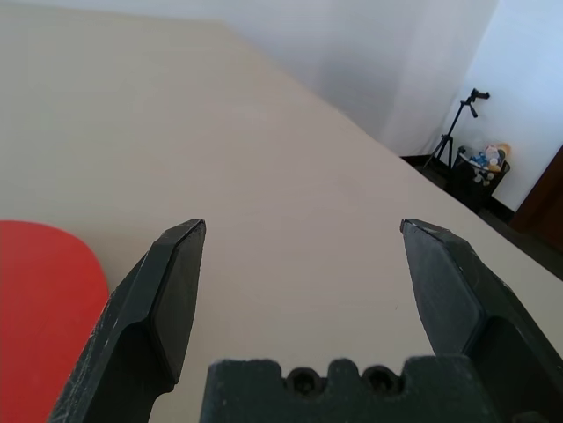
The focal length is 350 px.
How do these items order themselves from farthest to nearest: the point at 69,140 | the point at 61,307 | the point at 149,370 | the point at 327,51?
the point at 327,51 → the point at 69,140 → the point at 61,307 → the point at 149,370

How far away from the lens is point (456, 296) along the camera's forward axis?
8.6cm

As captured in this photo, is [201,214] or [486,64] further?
[486,64]

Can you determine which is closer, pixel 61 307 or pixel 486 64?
pixel 61 307

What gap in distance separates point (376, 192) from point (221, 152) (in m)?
0.16

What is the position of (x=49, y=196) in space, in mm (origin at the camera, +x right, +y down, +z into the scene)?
(-172, -9, 260)

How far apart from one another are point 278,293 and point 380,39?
1785 mm

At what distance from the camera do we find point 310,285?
8.85 inches

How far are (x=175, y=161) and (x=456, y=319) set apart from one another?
289 millimetres

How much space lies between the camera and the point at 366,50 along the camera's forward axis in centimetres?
169.2

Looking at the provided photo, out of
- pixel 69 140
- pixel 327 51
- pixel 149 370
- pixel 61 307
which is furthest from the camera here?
pixel 327 51

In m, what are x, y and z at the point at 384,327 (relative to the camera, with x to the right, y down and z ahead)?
(0.063, 0.070, 0.205)

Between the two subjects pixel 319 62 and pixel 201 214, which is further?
pixel 319 62

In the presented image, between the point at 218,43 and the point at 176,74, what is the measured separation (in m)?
0.28

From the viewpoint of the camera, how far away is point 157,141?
1.166ft

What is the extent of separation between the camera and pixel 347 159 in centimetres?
38.1

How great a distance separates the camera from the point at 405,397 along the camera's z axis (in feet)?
0.18

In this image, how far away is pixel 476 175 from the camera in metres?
2.00

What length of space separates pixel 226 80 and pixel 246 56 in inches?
7.26

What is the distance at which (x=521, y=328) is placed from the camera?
0.234 feet

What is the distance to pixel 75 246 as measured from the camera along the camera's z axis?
19.9cm

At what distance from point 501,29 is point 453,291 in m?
2.35

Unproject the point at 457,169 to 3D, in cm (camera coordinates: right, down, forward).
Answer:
(107.6, -23.8, 206.6)
